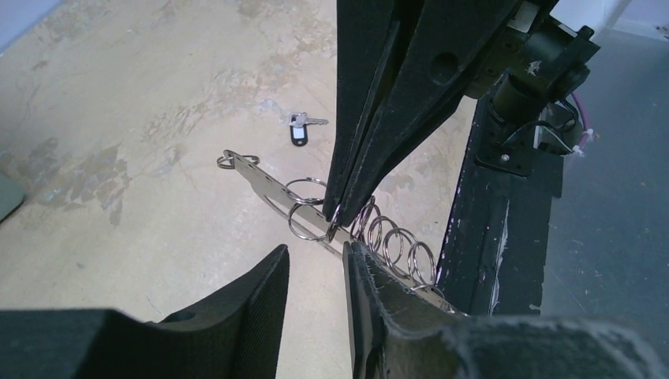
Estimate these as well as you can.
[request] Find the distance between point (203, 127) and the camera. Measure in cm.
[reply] Around 46.0 centimeters.
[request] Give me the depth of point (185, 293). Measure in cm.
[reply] Around 36.0 centimeters.
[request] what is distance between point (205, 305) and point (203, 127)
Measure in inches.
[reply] Around 16.8 inches.
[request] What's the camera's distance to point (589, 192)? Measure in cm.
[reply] Around 42.5 centimeters.
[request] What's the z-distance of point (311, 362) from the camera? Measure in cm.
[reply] Around 33.4 centimeters.
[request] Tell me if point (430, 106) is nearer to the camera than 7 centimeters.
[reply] No.
